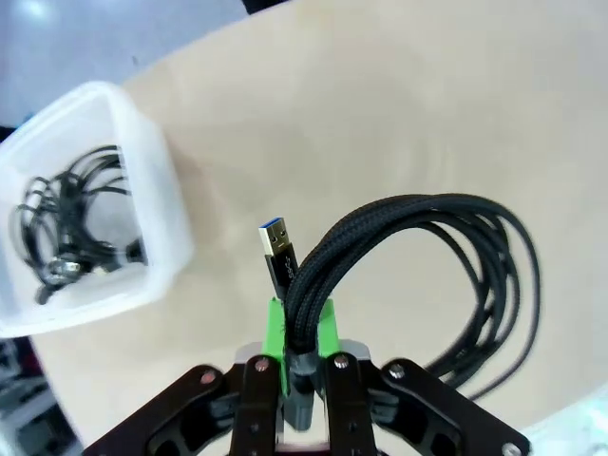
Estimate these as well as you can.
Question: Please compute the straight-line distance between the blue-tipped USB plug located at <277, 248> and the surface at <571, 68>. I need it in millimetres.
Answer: Around 430 mm, point to point.

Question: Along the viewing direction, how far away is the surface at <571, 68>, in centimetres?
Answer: I'd estimate 29.6 cm.

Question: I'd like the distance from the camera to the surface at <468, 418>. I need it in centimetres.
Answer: Around 7.8 cm.

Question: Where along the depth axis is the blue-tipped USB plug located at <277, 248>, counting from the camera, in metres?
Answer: Somewhere near 0.142 m.

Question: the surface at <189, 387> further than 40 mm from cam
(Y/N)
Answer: Y.

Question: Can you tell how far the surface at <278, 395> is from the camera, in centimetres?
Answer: Around 9.3 cm.

